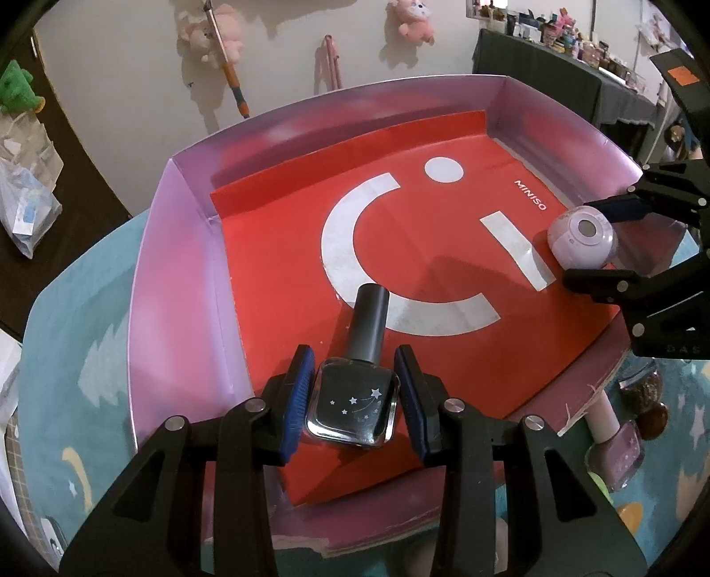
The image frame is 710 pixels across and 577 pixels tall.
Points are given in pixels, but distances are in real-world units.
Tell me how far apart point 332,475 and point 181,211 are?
174 millimetres

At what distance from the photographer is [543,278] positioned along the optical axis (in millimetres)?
142

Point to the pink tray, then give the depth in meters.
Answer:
(178, 275), 0.123 meters

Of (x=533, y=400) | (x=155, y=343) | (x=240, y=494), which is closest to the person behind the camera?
(x=240, y=494)

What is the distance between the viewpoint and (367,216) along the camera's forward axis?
182mm

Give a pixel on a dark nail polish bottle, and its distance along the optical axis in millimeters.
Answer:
(352, 406), 97 millimeters

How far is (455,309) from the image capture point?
0.140m

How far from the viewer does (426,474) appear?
0.322 ft

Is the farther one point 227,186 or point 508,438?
point 227,186

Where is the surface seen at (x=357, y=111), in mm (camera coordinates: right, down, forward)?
(4, -130, 178)

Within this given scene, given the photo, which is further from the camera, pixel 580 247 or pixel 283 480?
pixel 580 247

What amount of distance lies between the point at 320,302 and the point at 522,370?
0.382 feet

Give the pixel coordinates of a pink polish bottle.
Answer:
[614,448]

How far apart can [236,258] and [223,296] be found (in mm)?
30

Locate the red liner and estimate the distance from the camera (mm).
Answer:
[284, 249], 174 mm

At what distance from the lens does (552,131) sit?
170 millimetres

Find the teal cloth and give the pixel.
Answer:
(66, 337)

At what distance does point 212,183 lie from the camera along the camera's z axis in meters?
0.178

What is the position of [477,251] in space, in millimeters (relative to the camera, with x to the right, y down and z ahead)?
(78, -20, 158)

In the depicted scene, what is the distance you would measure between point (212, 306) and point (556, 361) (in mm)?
199

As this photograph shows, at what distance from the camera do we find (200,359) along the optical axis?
0.371 feet

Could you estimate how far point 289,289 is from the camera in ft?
0.520
